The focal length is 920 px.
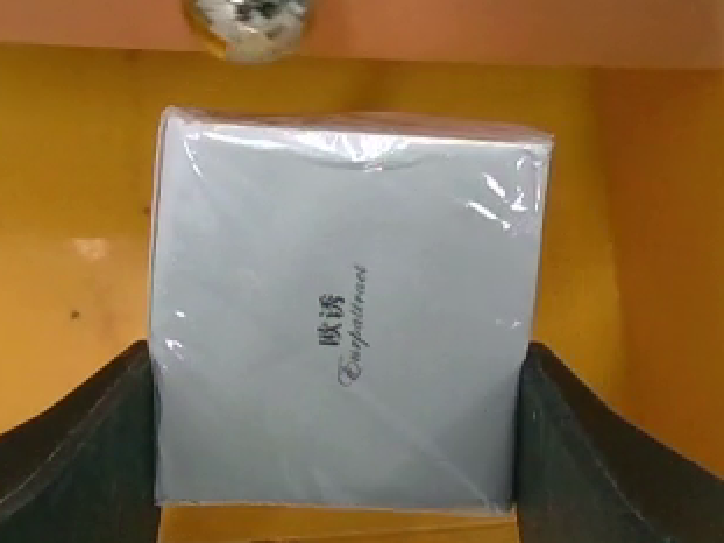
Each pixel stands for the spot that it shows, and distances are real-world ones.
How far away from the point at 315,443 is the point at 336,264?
0.089ft

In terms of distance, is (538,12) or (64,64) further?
(64,64)

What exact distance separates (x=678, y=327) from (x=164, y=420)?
145 millimetres

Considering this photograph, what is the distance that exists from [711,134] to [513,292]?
0.100 metres

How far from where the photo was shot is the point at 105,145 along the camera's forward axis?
25.2 centimetres

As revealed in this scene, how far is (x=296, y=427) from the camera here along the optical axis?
0.444 feet

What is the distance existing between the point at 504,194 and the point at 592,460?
1.84 inches

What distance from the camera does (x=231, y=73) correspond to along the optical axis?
0.855 ft

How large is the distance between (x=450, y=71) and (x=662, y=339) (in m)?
0.097

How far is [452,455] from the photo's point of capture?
0.447 ft

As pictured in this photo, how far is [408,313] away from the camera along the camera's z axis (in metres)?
0.132

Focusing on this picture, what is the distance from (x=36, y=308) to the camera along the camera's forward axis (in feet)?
0.790

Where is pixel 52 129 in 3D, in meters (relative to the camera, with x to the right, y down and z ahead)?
(-0.085, -0.039, 0.251)

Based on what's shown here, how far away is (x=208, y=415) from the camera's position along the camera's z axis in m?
0.135

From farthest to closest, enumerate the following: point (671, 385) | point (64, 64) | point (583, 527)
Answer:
point (64, 64) → point (671, 385) → point (583, 527)

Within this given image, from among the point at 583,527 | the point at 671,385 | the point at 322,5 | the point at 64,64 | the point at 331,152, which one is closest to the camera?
the point at 583,527

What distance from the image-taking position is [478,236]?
0.130 meters

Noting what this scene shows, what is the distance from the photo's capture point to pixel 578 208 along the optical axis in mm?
264

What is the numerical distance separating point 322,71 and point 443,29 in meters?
0.098

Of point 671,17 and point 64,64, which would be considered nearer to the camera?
point 671,17

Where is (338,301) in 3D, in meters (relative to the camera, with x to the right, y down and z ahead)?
(-0.003, 0.004, 0.132)

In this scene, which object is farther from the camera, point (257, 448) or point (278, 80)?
point (278, 80)

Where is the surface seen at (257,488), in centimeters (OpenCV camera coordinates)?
(-1.6, 3.2, 13.7)
